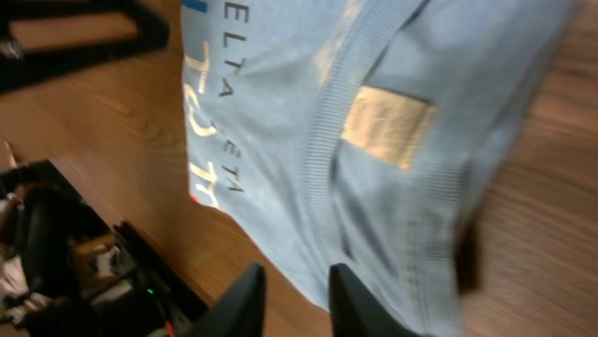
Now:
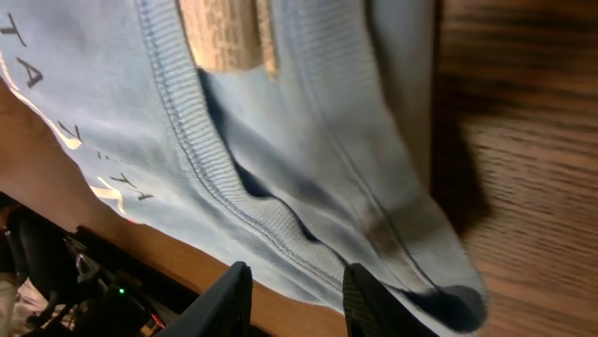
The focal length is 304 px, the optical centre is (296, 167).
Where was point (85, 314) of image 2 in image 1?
[113, 300]
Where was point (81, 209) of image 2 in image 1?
[136, 205]
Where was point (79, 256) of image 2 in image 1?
[115, 249]
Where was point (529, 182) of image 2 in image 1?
[553, 278]
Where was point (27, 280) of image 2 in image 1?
[17, 258]
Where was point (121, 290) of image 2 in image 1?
[150, 291]
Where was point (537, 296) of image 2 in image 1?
out of view
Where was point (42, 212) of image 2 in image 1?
[90, 198]
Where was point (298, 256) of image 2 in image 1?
hidden
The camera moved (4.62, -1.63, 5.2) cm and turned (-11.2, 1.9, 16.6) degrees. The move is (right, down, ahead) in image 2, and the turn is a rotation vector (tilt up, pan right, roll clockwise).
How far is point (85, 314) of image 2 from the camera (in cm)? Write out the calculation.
Match in image 1: (113, 300)
Lens distortion: small
Without the rotation = (113, 300) rotated by (11.2, -1.9, -16.6) degrees = (149, 280)
Parallax in x = 149 - 85 = 64 px
Pixels from centre = 149 - 296 = -147 px
Depth = (focal length · move right - pixels from centre · move ahead) / parallax = (304 · 4.62 - (-147) · 5.2) / 64 = (1404.48 - (-764.4)) / 64 = 2168.88 / 64 = 33.9 cm
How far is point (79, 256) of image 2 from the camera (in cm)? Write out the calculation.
Match in image 1: (115, 249)
Lens distortion: small
Without the rotation = (115, 249) rotated by (11.2, -1.9, -16.6) degrees = (132, 237)
Parallax in x = 132 - 79 = 53 px
Pixels from centre = 132 - 296 = -164 px
Depth = (focal length · move right - pixels from centre · move ahead) / parallax = (304 · 4.62 - (-164) · 5.2) / 53 = (1404.48 - (-852.8)) / 53 = 2257.28 / 53 = 42.6 cm
